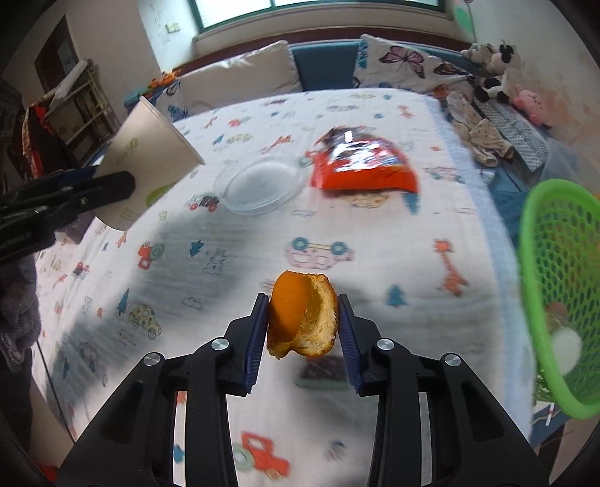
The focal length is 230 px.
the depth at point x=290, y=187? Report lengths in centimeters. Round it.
I'd estimate 23 centimeters.

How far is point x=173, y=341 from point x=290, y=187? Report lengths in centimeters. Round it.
18 centimeters or so.

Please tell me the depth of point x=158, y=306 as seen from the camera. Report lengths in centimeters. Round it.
I'd say 18 centimeters.

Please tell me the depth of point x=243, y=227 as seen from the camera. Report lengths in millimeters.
That's 214 millimeters.

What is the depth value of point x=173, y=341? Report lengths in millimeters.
About 156 millimeters.

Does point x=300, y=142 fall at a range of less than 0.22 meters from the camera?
no

